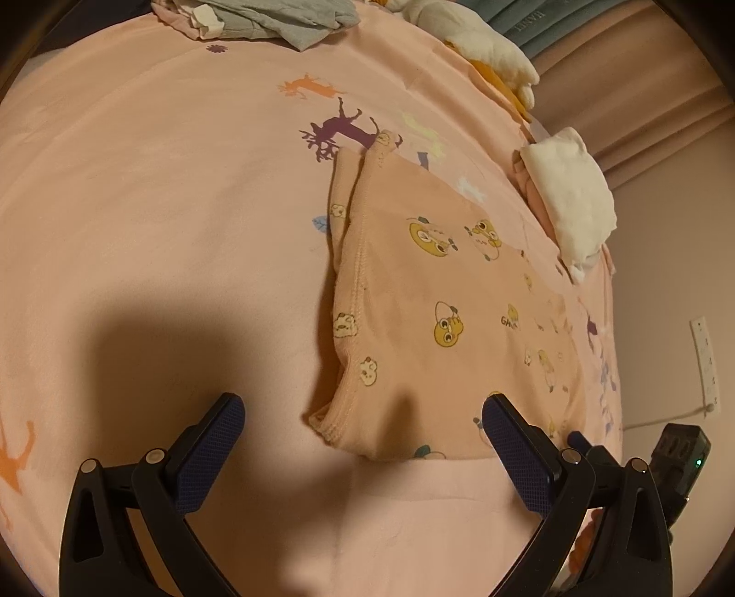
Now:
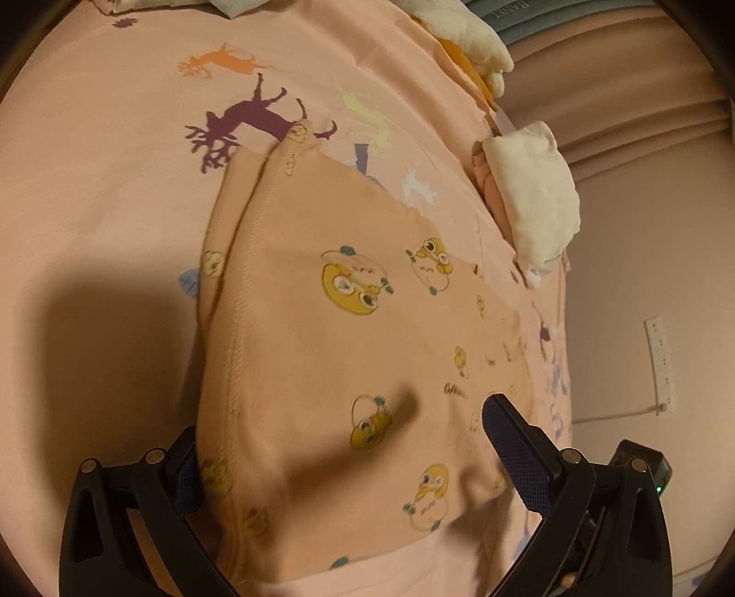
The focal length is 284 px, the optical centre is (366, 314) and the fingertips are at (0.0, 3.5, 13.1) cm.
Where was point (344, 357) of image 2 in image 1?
[428, 276]
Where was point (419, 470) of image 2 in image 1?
[484, 388]
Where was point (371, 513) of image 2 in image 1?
[448, 410]
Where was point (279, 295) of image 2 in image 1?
[384, 234]
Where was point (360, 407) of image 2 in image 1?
[441, 308]
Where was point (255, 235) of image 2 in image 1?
[365, 198]
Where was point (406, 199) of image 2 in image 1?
[461, 193]
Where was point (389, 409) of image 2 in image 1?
[461, 318]
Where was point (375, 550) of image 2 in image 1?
[451, 452]
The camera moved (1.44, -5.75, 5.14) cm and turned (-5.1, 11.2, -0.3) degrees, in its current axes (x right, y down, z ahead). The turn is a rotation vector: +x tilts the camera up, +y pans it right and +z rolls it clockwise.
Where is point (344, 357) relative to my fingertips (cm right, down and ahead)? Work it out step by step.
Same point in image 1: (428, 276)
Lens distortion: small
Without the rotation = (428, 276) rotated by (5.1, -11.2, 0.3) degrees = (372, 251)
Parallax in y = 251 − 357 = -106 px
Pixels from centre = 251 − 314 = -63 px
Depth = (focal length × move down − pixels from centre × move ahead) / parallax = (284 × (-5.75) − (-63) × 5.14) / (-106) = (-1633 − (-323.82)) / (-106) = -1309.18 / (-106) = 12.4 cm
Right of the camera = (x − centre x) × depth / focal length = (344 − 366) × 12.4 / 284 = -1.0 cm
Down from the camera = (y − centre y) × depth / focal length = (357 − 314) × 12.4 / 284 = 1.9 cm
From the fingertips = (right, down, depth) − fingertips = (-1.0, 1.9, 12.4) − (0.0, 3.5, 13.1) = (-1.0, -1.6, -0.7) cm
Between the fingers? maybe
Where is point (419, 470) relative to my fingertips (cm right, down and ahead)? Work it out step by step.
Same point in image 1: (484, 388)
Lens distortion: too large to triangulate
Depth ≈ 15.2 cm
Right of the camera ≈ 3.2 cm
Down from the camera ≈ 9.4 cm
From the fingertips = (right, down, depth) − fingertips = (3.2, 9.4, 15.2) − (0.0, 3.5, 13.1) = (3.2, 5.9, 2.1) cm
Between the fingers? no
